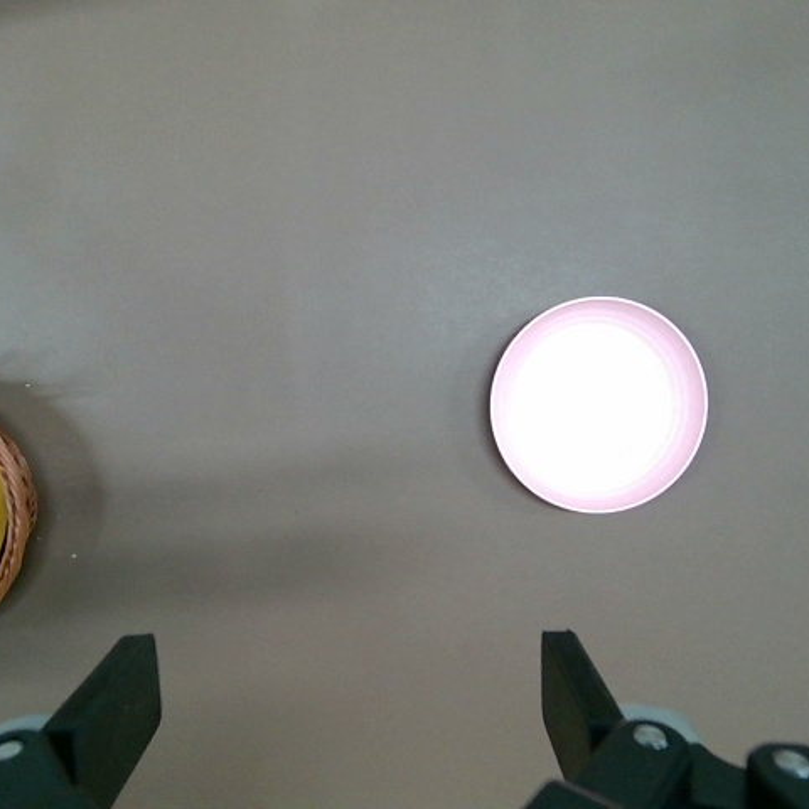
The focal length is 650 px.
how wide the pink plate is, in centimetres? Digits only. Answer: 19.9
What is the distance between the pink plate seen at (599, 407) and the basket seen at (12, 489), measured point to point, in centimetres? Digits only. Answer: 52.8
